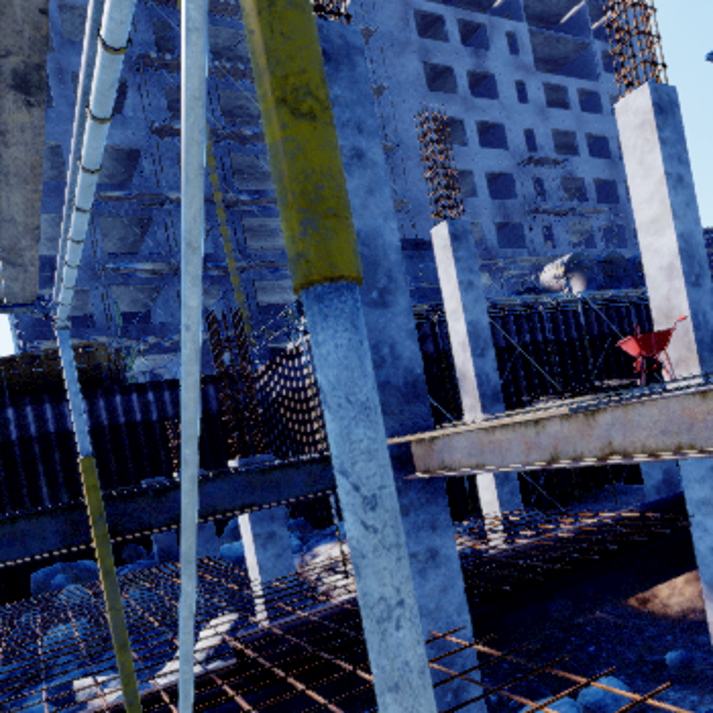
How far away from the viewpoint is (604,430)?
412cm

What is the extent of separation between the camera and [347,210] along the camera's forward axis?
86 cm

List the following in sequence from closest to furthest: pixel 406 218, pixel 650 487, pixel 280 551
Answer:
pixel 280 551 < pixel 650 487 < pixel 406 218

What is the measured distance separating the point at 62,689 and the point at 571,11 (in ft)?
223

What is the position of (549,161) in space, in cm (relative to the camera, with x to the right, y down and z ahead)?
(1590, -1550, 5402)

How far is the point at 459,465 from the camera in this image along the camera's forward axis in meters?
5.63

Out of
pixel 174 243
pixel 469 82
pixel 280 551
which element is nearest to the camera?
pixel 280 551

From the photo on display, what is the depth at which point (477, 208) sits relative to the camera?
5100cm

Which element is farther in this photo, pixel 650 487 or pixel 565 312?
pixel 565 312

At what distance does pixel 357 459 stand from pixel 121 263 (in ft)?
127

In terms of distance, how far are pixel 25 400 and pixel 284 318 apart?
22451 mm

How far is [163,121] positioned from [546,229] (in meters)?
31.4

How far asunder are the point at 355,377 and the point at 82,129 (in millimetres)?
1989

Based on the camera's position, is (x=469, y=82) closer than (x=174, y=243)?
No

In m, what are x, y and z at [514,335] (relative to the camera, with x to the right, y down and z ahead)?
(4.80, -0.57, 19.39)

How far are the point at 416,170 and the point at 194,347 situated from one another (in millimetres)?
49481

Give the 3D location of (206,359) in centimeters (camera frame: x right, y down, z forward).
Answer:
(-858, 43, 3972)

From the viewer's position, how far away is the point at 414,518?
6.19 meters

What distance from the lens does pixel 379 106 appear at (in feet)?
159

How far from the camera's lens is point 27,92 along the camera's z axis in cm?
228

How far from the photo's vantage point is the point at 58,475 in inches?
819

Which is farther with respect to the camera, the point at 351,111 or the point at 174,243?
the point at 174,243

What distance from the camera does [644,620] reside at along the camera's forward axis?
1152 cm
